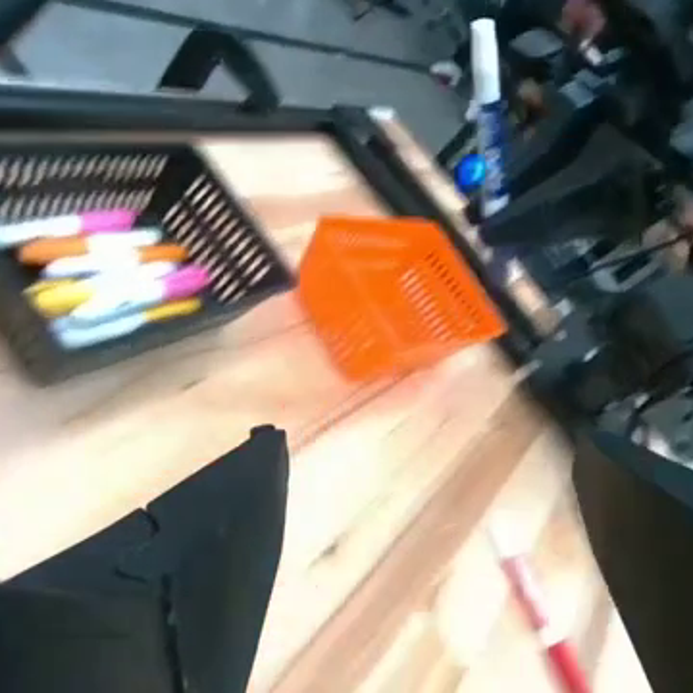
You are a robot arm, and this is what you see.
The orange basket at pixel (397,305) has a depth from the camera of 52.3cm.
